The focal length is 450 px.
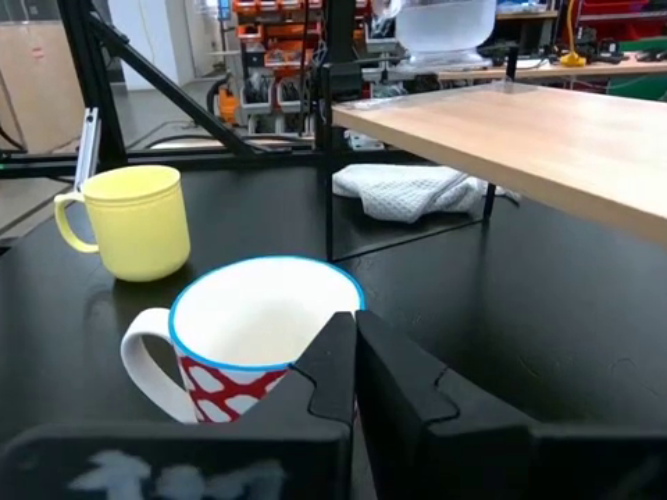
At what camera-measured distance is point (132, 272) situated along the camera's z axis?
40.2 centimetres

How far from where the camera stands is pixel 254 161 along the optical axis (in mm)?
708

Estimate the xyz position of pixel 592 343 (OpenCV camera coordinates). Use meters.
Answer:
(0.185, 0.067, 0.331)

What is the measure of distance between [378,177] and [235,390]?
1.339 ft

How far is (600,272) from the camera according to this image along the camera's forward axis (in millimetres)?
419

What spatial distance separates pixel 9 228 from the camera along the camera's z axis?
7.872 ft

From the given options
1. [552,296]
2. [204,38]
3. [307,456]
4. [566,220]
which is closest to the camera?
[307,456]

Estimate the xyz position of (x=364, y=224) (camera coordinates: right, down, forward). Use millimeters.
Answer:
(35, -30, 523)

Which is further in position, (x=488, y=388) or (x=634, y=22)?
(x=634, y=22)

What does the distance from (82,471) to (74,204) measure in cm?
64.8

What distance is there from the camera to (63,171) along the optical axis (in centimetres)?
72.2

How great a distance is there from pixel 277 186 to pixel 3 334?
0.389 metres

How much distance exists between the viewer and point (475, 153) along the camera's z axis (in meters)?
0.242

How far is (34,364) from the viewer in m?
0.316

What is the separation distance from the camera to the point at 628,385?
0.961 feet

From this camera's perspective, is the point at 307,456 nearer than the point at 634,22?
Yes

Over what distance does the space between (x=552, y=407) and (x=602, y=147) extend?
153mm

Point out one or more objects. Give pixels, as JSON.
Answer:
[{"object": "white mug", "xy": [257, 334]}]
